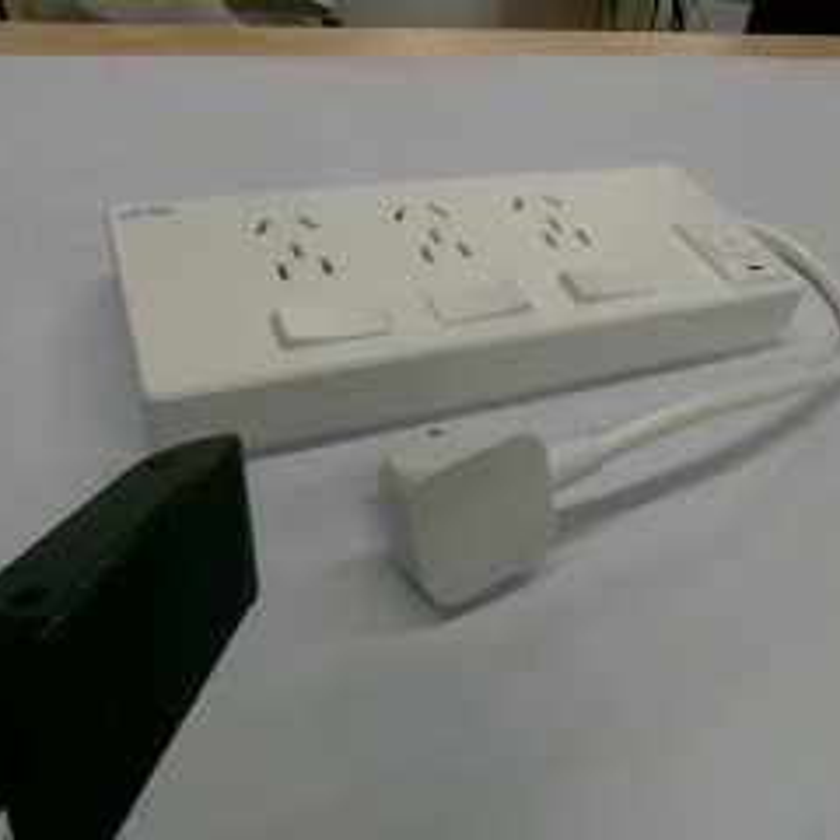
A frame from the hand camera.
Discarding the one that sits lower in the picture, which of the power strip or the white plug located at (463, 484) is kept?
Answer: The power strip
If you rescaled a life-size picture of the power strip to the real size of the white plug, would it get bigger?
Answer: No
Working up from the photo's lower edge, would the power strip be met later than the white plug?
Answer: Yes
